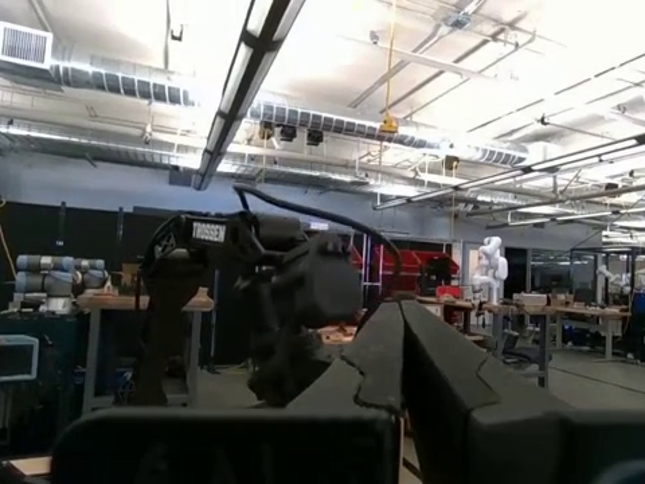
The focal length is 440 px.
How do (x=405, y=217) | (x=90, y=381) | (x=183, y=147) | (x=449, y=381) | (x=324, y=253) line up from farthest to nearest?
(x=405, y=217)
(x=183, y=147)
(x=90, y=381)
(x=324, y=253)
(x=449, y=381)

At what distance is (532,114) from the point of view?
3.905m

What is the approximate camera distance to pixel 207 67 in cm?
352.6

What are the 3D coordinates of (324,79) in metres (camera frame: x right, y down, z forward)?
(0.024, -1.360, 3.639)

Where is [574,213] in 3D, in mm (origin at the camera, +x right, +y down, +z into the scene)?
(2913, -335, 4773)

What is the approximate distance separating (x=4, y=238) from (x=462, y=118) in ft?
13.610

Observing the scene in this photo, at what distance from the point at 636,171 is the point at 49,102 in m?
5.961

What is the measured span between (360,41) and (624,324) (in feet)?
15.065

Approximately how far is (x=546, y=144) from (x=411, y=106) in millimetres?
1562

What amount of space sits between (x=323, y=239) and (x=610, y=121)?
463.5 cm

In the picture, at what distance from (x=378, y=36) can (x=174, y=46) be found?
1.513 m

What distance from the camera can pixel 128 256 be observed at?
12.422 ft

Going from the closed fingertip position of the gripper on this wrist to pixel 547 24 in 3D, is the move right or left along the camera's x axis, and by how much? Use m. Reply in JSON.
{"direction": "right", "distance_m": 1.467}

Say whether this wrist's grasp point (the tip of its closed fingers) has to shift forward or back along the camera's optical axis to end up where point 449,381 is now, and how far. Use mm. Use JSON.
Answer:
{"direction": "back", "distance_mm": 44}

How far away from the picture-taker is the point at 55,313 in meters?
2.476

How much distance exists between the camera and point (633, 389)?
3.904m

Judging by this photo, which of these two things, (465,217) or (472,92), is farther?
(465,217)

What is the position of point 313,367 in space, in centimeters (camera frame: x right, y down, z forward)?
(-0.7, 11.4, 39.2)

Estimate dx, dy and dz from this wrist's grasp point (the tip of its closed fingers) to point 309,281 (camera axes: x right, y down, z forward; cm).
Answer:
(-2.9, 1.4, 25.4)

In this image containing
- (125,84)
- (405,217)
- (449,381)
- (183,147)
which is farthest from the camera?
(405,217)

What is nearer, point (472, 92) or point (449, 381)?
point (449, 381)

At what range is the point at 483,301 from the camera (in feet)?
10.861

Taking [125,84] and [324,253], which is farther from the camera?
[125,84]

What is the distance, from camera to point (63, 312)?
2.535 m

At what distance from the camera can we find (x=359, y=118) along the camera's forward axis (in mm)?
3825

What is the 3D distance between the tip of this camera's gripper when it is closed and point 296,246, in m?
0.347

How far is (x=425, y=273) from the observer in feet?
14.660
